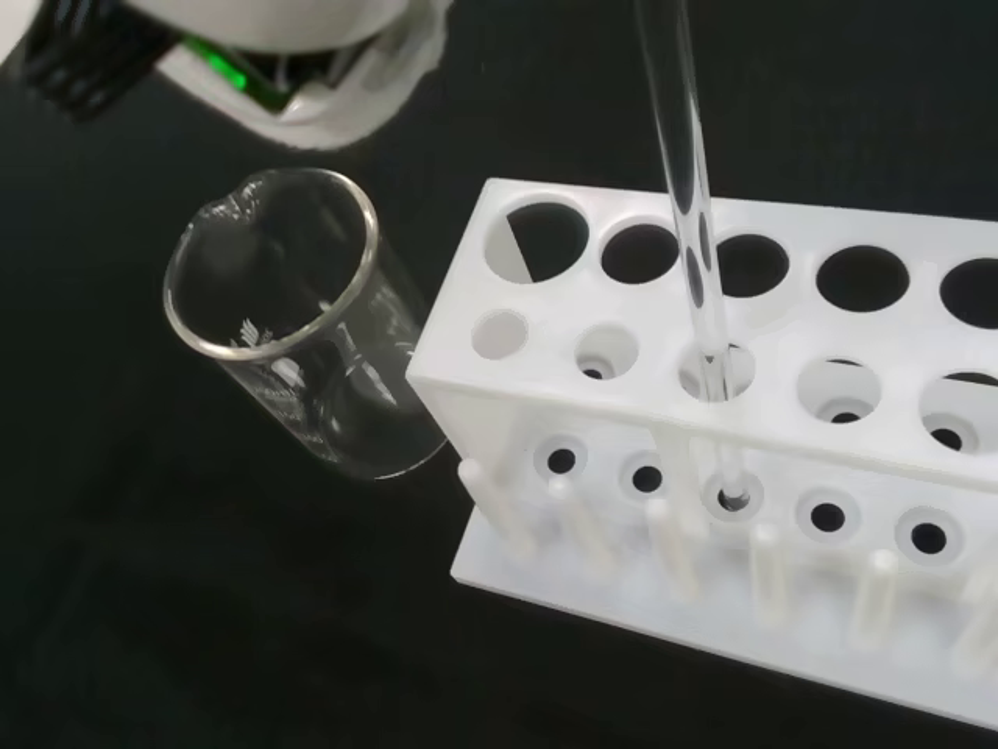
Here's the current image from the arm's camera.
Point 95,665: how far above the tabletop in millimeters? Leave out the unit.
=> 0
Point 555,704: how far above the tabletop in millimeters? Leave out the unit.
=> 0
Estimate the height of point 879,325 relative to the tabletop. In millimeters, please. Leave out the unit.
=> 90
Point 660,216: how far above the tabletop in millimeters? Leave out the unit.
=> 89
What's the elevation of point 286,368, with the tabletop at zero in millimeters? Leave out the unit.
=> 86
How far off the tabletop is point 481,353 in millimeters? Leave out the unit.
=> 87
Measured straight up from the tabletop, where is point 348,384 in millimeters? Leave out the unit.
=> 62
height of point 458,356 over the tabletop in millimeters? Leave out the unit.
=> 89
